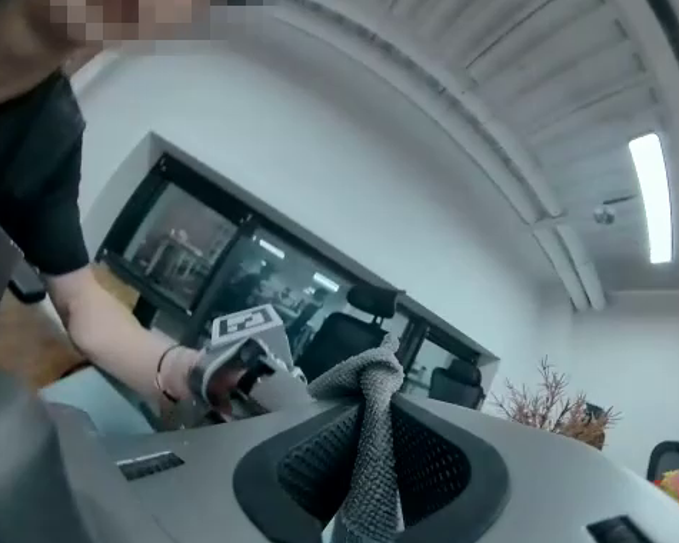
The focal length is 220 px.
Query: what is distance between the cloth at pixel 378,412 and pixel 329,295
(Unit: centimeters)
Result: About 187 cm apart.
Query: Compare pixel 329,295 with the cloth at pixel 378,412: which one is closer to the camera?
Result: The cloth at pixel 378,412 is nearer the lens.
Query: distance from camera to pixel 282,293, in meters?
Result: I'd estimate 1.84 m.
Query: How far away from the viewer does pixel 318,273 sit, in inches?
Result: The camera is 76 in from pixel 318,273.
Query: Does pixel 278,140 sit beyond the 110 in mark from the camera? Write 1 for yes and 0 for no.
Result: 0
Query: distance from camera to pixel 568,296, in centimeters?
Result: Approximately 215 cm.
